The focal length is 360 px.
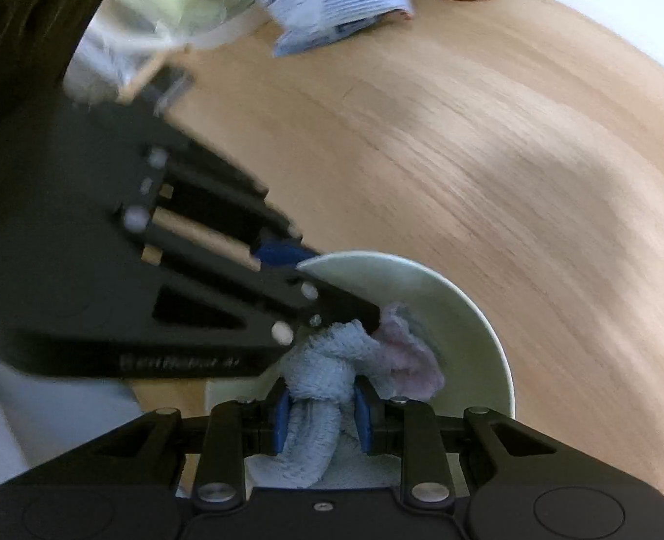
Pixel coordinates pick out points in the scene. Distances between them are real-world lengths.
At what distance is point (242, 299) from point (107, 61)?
399 mm

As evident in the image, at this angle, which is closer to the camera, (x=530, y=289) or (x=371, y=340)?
(x=371, y=340)

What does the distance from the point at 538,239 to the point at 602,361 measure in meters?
0.07

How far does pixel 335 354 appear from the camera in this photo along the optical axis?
119mm

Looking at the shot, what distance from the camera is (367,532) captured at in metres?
0.04

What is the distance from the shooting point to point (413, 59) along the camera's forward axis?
227mm

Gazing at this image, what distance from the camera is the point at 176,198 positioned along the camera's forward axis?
13.3cm

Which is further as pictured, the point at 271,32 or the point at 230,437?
the point at 271,32

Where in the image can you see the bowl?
[464, 327]

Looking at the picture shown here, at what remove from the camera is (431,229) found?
0.609 ft

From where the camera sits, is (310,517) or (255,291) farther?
(255,291)

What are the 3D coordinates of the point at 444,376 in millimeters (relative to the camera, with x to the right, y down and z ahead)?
(42, 38, 124)

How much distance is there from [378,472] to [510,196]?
0.15 meters

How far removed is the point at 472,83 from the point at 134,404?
325 millimetres

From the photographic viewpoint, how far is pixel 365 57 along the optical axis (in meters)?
0.24

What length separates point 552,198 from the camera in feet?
0.55

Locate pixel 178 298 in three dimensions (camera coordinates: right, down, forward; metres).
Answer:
(-0.044, 0.007, 0.097)

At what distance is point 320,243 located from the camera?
0.20 meters
